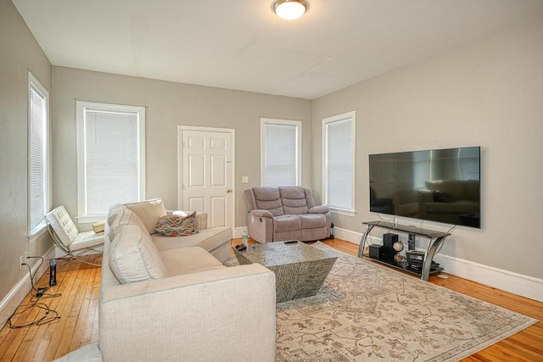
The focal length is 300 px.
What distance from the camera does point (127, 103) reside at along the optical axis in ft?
15.5

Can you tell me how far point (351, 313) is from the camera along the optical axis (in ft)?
8.52

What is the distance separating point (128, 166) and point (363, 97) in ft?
13.1

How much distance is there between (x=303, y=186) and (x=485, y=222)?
10.9 feet

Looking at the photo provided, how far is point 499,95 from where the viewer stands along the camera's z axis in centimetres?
321

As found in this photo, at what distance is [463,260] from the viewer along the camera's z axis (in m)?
3.55

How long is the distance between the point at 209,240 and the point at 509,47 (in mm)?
3847

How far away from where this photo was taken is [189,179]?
5191 millimetres

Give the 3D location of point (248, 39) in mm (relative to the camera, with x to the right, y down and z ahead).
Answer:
(-269, -1632, 3443)

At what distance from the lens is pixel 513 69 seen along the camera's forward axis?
309cm

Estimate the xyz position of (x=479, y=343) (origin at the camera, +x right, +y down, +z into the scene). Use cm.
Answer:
(149, 117, 214)

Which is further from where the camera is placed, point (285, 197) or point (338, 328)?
point (285, 197)

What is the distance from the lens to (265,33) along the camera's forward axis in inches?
130

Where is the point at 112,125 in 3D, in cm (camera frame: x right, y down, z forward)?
(-251, -87, 471)

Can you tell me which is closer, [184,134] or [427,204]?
[427,204]

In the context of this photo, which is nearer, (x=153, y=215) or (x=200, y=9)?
(x=200, y=9)

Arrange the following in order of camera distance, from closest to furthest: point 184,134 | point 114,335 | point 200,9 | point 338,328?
point 114,335 → point 338,328 → point 200,9 → point 184,134

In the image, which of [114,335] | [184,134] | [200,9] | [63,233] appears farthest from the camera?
[184,134]

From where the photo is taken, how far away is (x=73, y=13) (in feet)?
9.55

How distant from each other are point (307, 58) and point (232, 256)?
2917mm

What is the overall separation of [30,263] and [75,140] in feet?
6.35

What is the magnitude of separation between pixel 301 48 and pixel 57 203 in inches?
160

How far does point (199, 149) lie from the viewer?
5.28 meters
